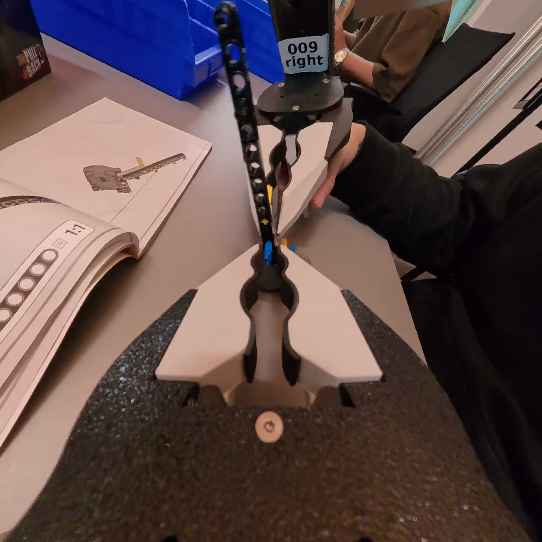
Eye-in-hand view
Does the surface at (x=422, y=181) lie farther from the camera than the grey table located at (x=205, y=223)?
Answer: Yes.
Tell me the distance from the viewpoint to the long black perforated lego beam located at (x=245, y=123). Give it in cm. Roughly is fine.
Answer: 10
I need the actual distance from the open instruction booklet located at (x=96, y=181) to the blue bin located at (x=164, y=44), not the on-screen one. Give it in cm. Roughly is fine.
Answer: 22
